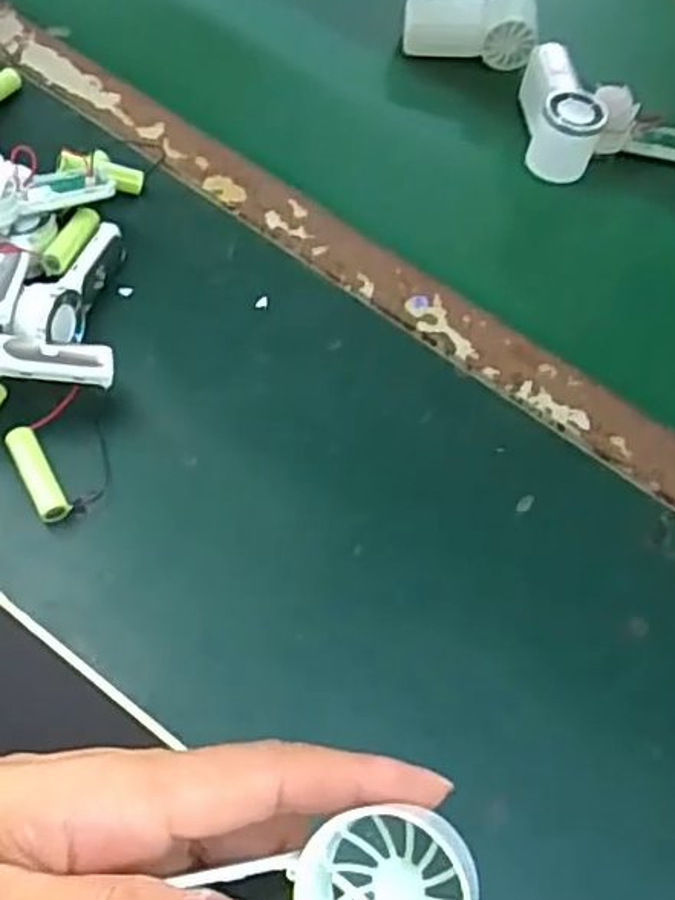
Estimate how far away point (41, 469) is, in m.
0.417
